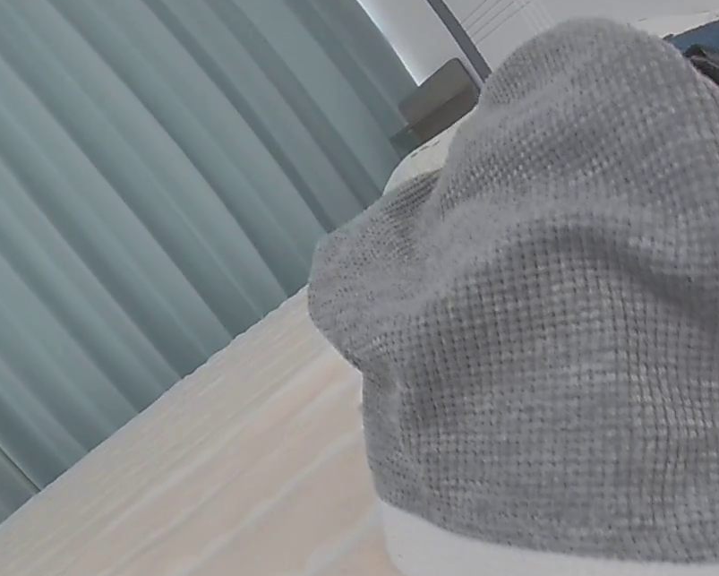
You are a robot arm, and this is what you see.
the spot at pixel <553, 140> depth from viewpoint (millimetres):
134
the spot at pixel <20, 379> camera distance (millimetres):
1103
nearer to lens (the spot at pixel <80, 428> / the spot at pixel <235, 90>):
spot at pixel <80, 428>
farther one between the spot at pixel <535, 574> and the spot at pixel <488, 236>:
spot at pixel <488, 236>
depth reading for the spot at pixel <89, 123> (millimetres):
1208
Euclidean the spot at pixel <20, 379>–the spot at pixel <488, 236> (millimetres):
1420
